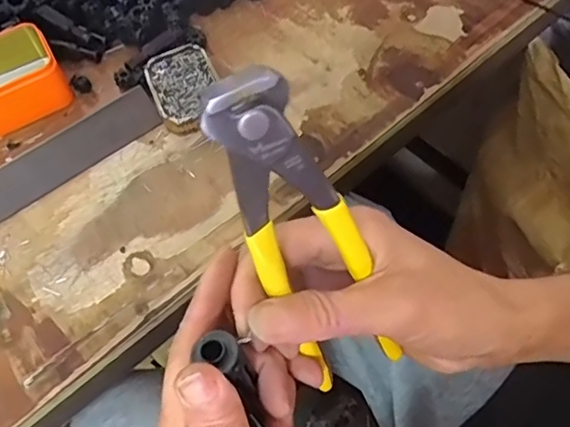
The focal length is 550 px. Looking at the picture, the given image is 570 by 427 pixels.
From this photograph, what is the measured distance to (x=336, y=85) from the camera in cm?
49.9

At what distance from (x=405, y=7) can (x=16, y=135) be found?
0.389 metres

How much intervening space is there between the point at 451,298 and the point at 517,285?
0.048 meters

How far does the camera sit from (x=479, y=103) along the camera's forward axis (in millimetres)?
891

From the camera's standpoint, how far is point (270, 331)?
0.715 feet

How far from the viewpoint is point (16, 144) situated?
500 millimetres

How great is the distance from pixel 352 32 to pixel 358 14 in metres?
0.026

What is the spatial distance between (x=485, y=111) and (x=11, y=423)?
79.8 cm

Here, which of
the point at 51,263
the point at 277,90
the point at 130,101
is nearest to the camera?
the point at 277,90

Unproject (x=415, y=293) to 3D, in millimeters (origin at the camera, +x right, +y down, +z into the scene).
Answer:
(52, 32, 218)

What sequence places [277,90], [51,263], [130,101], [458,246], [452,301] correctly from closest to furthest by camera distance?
[277,90], [452,301], [51,263], [130,101], [458,246]

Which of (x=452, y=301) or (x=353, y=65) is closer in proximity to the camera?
(x=452, y=301)

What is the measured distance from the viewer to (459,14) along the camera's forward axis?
0.523 m

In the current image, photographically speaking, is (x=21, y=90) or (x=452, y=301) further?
(x=21, y=90)

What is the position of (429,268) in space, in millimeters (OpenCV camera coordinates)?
(61, 23, 232)

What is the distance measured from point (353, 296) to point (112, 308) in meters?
0.252

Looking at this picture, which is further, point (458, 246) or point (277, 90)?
point (458, 246)

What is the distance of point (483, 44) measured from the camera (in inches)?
19.82

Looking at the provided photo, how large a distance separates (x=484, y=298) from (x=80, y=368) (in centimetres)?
28.8

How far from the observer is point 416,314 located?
21.9 centimetres

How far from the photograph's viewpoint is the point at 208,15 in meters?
0.562

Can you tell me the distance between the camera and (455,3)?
1.736 feet

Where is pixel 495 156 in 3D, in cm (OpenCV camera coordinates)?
(25.7, -6.9, 66.7)
